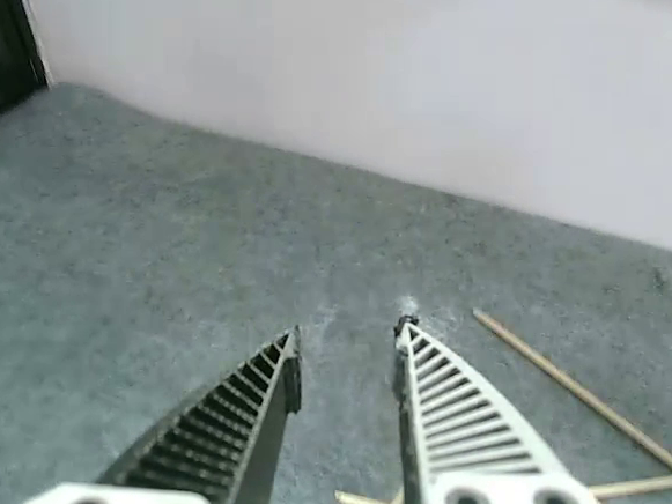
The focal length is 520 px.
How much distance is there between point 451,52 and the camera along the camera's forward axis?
1.503 ft

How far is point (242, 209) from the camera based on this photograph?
0.458 meters

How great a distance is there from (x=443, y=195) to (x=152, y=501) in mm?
469

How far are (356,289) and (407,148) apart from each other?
0.616 feet

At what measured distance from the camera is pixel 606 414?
38.0 cm

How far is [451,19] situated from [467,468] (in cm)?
42.7

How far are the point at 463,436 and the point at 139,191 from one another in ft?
1.371

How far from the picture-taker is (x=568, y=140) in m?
0.481

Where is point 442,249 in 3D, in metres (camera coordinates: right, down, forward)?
(0.094, -0.003, 0.467)

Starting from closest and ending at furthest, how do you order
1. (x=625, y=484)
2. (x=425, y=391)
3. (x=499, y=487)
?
(x=499, y=487)
(x=425, y=391)
(x=625, y=484)

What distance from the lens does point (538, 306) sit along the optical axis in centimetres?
44.3

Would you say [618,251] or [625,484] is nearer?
[625,484]

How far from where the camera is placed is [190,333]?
371 millimetres

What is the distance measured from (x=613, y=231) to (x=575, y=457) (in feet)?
0.865

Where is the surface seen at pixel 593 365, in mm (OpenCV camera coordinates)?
(199, 88, 414)

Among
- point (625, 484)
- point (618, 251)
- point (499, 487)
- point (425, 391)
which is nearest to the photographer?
point (499, 487)

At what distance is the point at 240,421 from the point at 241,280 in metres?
0.316

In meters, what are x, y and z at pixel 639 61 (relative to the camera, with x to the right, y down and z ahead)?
(0.236, -0.148, 0.417)

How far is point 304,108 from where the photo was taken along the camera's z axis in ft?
1.786

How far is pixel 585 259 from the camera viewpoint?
49.2cm

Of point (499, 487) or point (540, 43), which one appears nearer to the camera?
point (499, 487)

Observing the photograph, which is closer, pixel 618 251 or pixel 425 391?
pixel 425 391

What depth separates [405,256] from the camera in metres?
0.455
